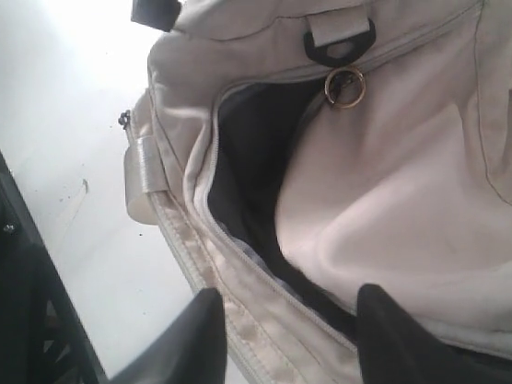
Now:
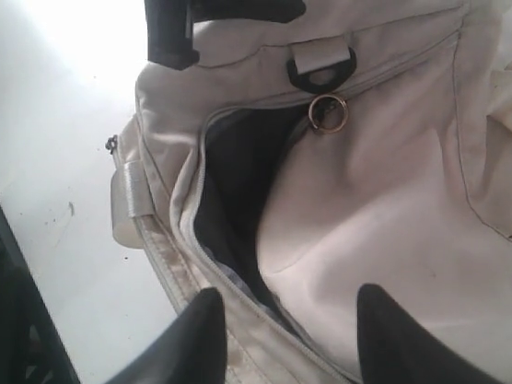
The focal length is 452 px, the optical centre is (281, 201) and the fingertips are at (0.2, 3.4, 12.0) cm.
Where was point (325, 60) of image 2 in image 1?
[343, 32]
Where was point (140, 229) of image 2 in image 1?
[154, 205]
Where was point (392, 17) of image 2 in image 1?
out of view
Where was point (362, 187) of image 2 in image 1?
[380, 163]
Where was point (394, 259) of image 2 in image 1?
[411, 236]
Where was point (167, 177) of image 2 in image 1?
[180, 152]
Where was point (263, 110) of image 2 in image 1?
[279, 85]
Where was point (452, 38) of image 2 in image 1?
[475, 8]
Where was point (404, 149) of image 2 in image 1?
[423, 124]
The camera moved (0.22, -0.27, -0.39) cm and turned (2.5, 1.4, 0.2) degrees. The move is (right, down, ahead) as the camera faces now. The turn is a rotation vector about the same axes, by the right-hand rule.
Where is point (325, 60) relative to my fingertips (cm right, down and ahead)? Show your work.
Match in image 1: (343, 32)
Lens distortion: small
With the camera's turn undone = (343, 32) rotated by (-2.5, -1.4, -0.2) degrees = (330, 54)
Disparity in y = 54 − 60 = -6 px, too small to triangulate
Depth by eye ≈ 27.7 cm
Right of the camera = (x − centre x) × depth ÷ focal length = (325 − 281) × 27.7 ÷ 452 = 2.7 cm
Down from the camera = (y − centre y) × depth ÷ focal length = (60 − 201) × 27.7 ÷ 452 = -8.6 cm
From the fingertips = (right, down, depth) − fingertips = (2.7, -8.6, 27.7) − (0.2, 3.4, 12.0) = (2.5, -12.0, 15.7) cm
Would closing now pinch that exact spot? no
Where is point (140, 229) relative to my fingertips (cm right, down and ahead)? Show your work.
Match in image 1: (154, 205)
Lens distortion: small
With the camera's turn undone = (154, 205) rotated by (-2.5, -1.4, -0.2) degrees = (142, 225)
Disparity in y = 225 − 229 = -4 px, too small to triangulate
Depth by eye ≈ 26.8 cm
Right of the camera = (x − centre x) × depth ÷ focal length = (140 − 281) × 26.8 ÷ 452 = -8.4 cm
Down from the camera = (y − centre y) × depth ÷ focal length = (229 − 201) × 26.8 ÷ 452 = 1.7 cm
From the fingertips = (right, down, depth) − fingertips = (-8.4, 1.7, 26.8) − (0.2, 3.4, 12.0) = (-8.6, -1.7, 14.8) cm
Would closing now pinch that exact spot? no
